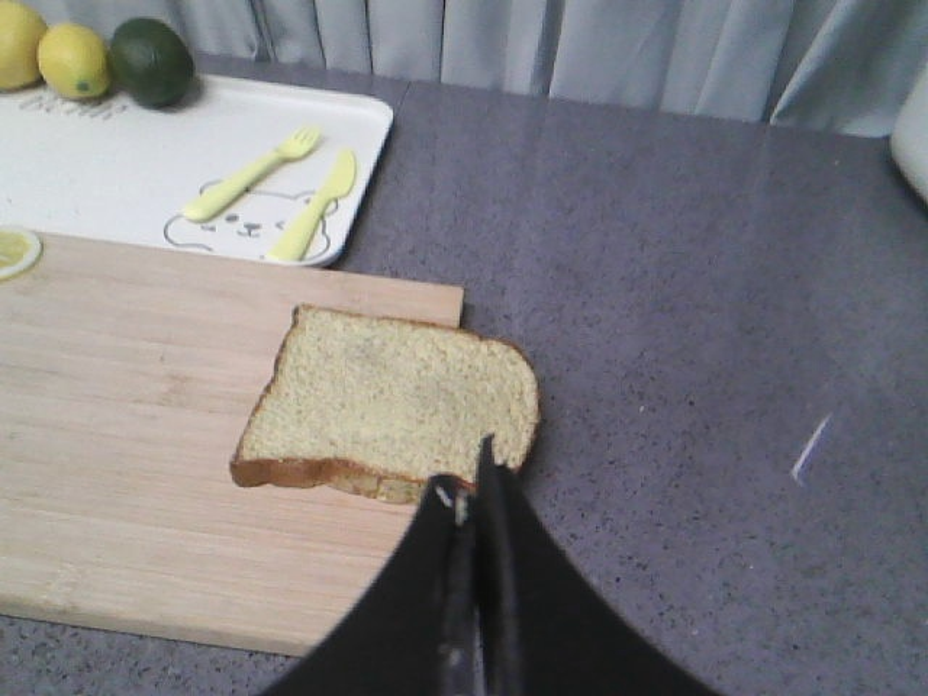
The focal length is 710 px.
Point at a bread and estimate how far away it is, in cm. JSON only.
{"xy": [371, 406], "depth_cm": 36.2}
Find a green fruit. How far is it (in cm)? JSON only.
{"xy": [150, 58], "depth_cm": 59.6}
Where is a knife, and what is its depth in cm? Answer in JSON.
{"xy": [297, 235], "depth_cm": 50.2}
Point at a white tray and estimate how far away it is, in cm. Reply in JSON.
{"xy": [108, 170], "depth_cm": 55.3}
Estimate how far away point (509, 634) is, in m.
0.071
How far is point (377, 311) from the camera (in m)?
0.441
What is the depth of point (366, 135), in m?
0.625
